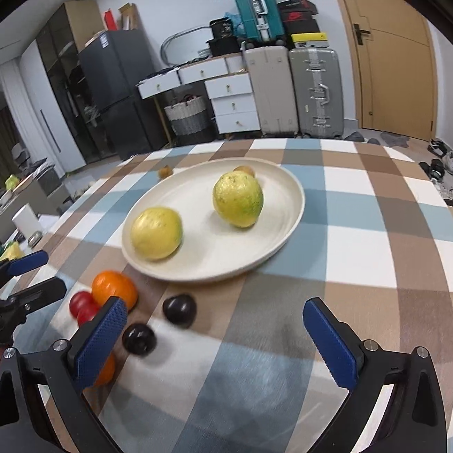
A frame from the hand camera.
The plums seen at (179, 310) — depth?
14.2 centimeters
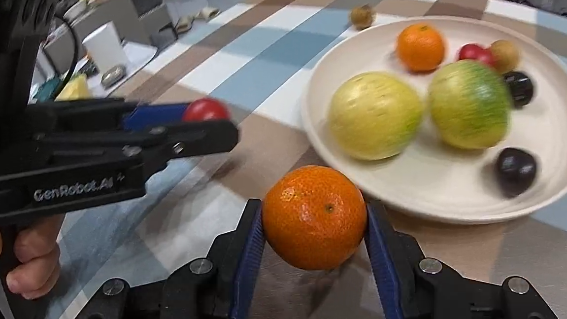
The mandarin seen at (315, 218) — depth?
10.1 centimeters
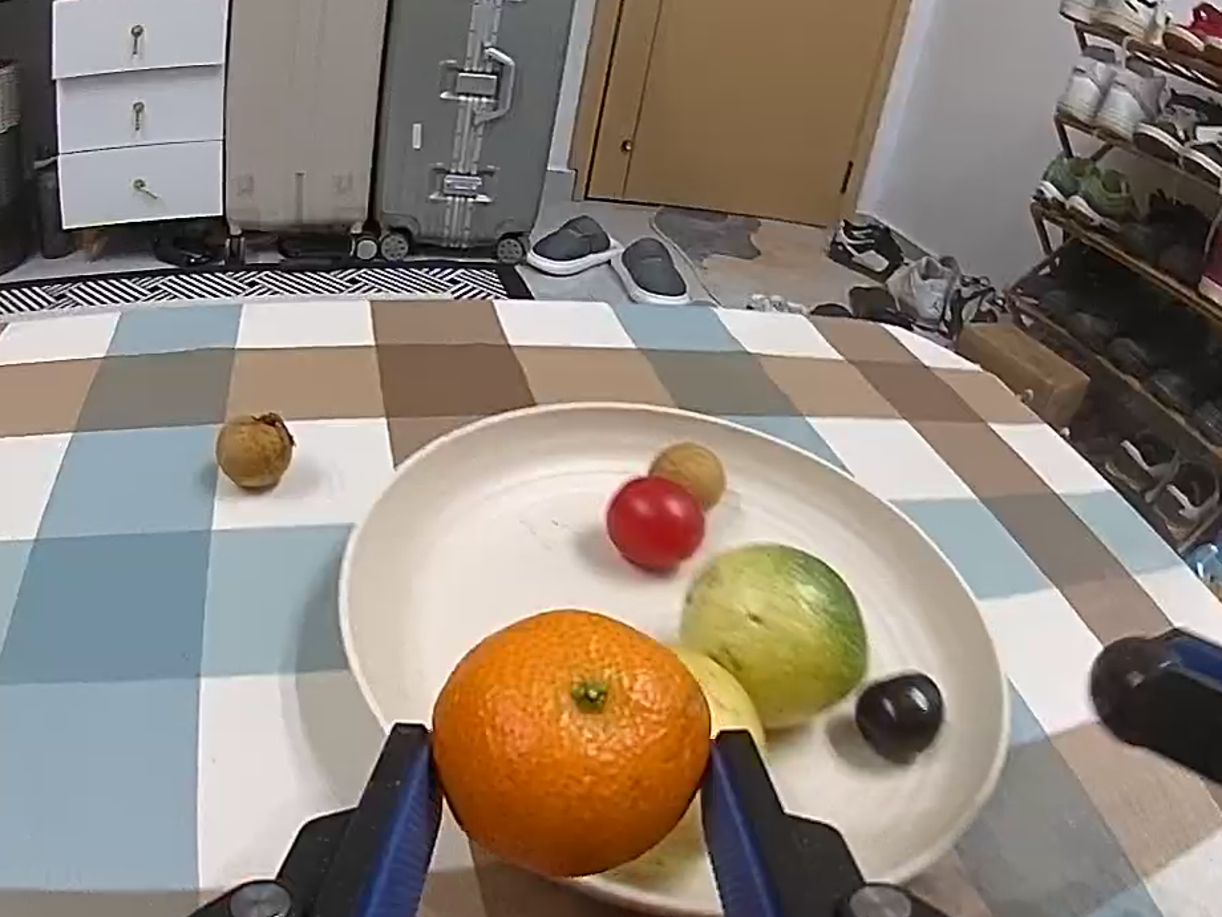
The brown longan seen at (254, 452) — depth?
26.2 centimeters
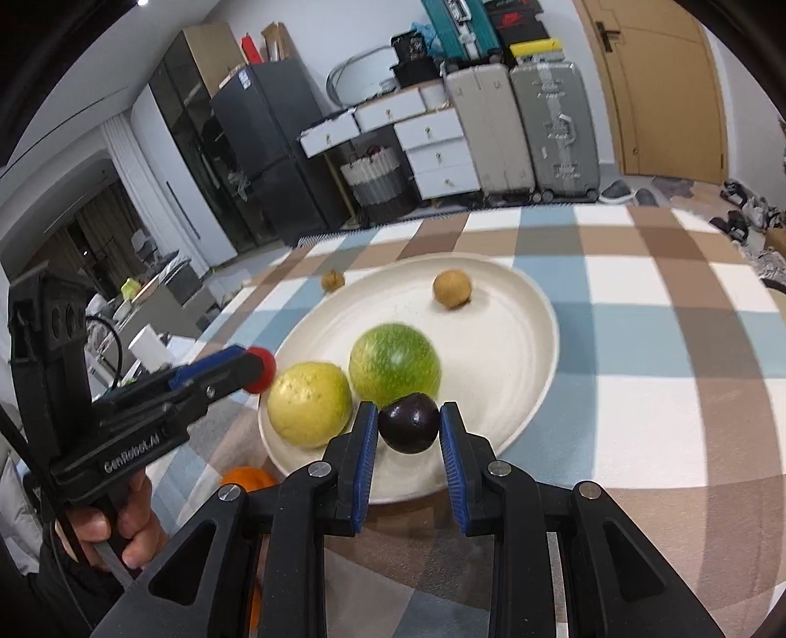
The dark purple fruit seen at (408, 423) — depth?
11.3 centimeters
